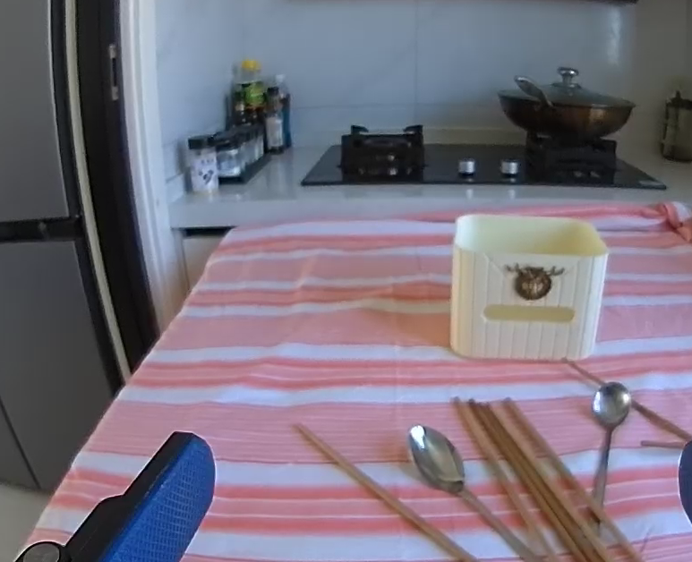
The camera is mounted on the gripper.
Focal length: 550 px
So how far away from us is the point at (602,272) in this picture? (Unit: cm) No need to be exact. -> roughly 51cm
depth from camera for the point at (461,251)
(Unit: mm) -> roughly 537mm
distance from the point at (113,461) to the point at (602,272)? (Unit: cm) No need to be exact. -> roughly 50cm
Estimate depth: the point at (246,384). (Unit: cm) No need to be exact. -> roughly 56cm
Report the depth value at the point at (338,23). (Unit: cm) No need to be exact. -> roughly 138cm
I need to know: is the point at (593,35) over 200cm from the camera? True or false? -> false
